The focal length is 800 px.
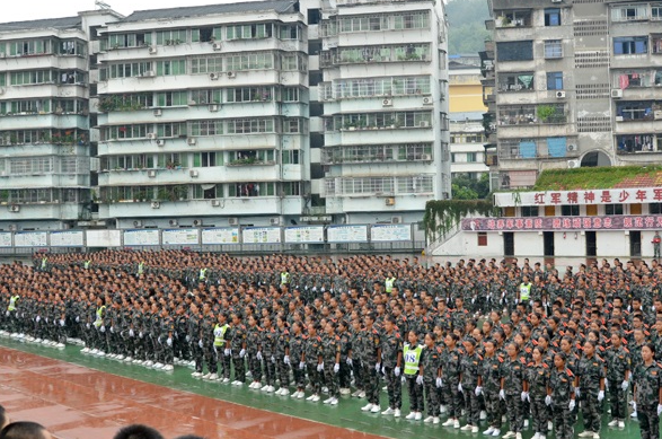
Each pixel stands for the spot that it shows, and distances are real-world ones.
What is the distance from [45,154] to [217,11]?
1437cm

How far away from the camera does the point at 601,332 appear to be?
1293 centimetres

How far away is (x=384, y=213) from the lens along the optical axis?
1827 inches

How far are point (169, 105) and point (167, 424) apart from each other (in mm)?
39098

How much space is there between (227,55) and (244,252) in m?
13.5

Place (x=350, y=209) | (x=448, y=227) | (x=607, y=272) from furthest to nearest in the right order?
(x=350, y=209)
(x=448, y=227)
(x=607, y=272)

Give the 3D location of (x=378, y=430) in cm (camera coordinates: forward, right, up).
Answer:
(1212, 73, -320)

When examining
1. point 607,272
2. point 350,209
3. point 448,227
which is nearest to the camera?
point 607,272

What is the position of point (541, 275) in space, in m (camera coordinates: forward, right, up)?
(20.79, 5.57, -1.49)

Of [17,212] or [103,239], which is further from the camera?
[17,212]

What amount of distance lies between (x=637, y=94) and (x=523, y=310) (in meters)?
30.3

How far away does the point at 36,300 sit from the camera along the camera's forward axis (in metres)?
22.6

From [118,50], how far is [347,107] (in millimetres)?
15054

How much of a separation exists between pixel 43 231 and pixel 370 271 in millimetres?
27934

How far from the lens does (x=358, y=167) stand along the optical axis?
4662 cm

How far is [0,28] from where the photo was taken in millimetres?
55234

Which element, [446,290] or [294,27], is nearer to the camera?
[446,290]

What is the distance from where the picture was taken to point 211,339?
1667 cm

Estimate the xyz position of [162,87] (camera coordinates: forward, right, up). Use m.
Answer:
(49.40, -10.24, 8.08)

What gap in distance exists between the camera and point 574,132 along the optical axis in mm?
42437

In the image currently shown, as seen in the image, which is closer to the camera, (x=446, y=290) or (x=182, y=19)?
(x=446, y=290)

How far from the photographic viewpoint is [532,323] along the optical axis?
46.1 ft

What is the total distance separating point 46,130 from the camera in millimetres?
52639
